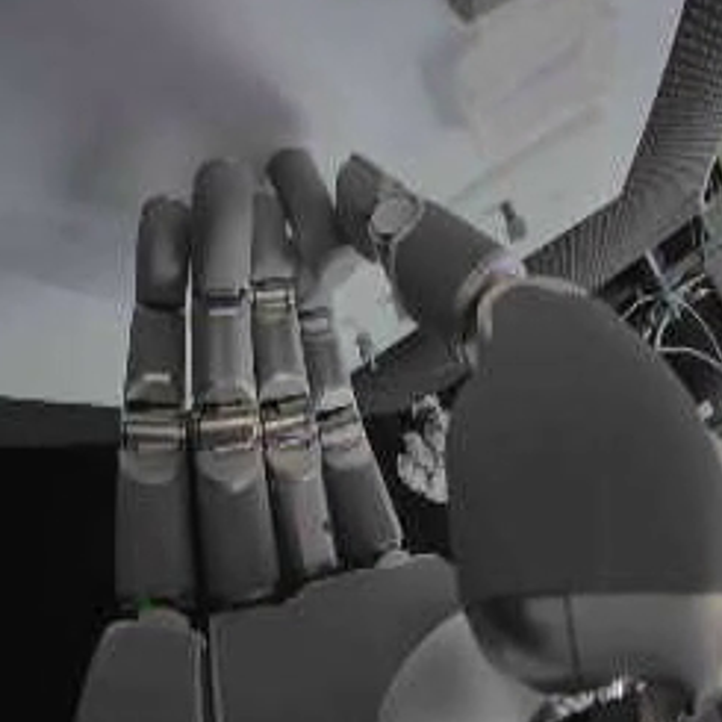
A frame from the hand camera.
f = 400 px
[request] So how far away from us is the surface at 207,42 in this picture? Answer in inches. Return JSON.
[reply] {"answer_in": 3.6}
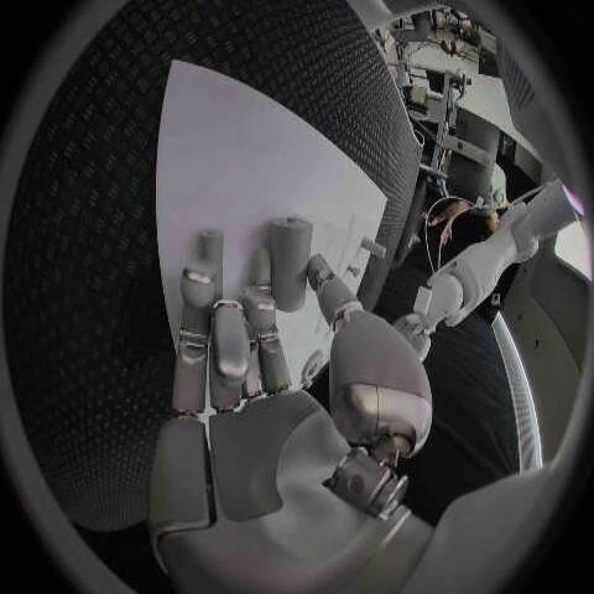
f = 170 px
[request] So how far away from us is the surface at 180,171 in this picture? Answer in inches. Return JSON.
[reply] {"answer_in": 2.7}
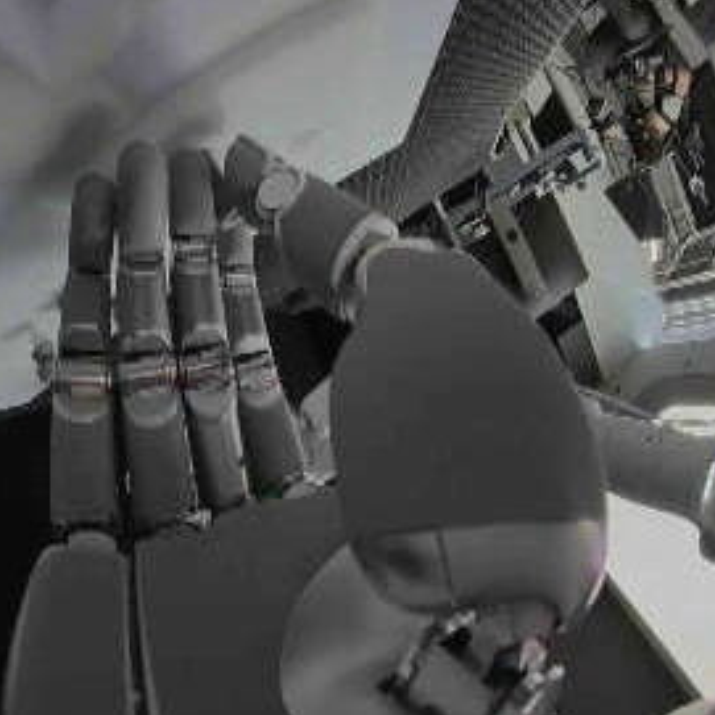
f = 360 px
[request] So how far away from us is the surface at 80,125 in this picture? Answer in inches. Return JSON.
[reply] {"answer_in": 2.7}
